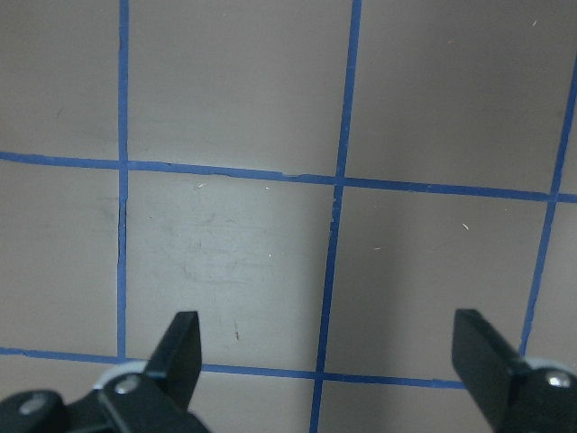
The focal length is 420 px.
What's the range from the camera to pixel (x=17, y=245) (cm)? Reply in plain English. Answer: Pixel (x=17, y=245) lies at roughly 48.3 centimeters from the camera.
Need depth of pixel (x=421, y=322) from the camera. (Unit: cm) Reply in plain English. Answer: The camera sees pixel (x=421, y=322) at a depth of 49.9 centimeters.
depth of pixel (x=114, y=333)
(Unit: cm) Reply in plain English. Answer: Pixel (x=114, y=333) lies at roughly 50.4 centimeters from the camera.
How much more distant from the viewpoint is pixel (x=60, y=353) than pixel (x=173, y=361) (cm)? Reply in plain English. Answer: From the viewpoint, pixel (x=60, y=353) is farther than pixel (x=173, y=361) by approximately 39.5 centimeters.
what's the real distance pixel (x=114, y=333) to pixel (x=17, y=245)
(Unit: cm) Reply in plain English. Answer: In the real scene, pixel (x=114, y=333) and pixel (x=17, y=245) are separated by 15.0 centimeters, point to point.
What is the distance between pixel (x=50, y=271) and pixel (x=337, y=395), measured point to point (cm)? Reply in plain English. Answer: The distance separating pixel (x=50, y=271) and pixel (x=337, y=395) is roughly 37.3 centimeters.
distance from pixel (x=421, y=322) to pixel (x=60, y=353) (cm)? Reply in plain English. Answer: Measured point to point, pixel (x=421, y=322) and pixel (x=60, y=353) are 43.5 centimeters apart.
How far off is pixel (x=337, y=395) from whoever took this picture (cm)? Reply in plain English. Answer: The distance from the camera to pixel (x=337, y=395) is 51.9 centimeters.
